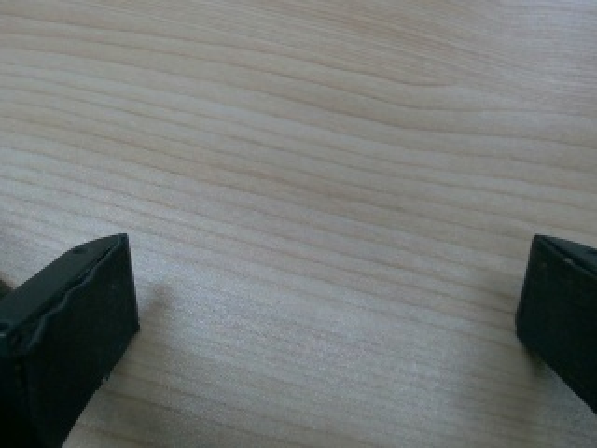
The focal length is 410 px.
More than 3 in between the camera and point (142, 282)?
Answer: Yes.
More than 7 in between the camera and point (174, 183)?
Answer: No.
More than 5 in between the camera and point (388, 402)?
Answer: No.
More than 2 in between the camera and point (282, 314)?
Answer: Yes.
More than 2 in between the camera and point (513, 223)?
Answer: Yes.
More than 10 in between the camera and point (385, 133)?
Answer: No.
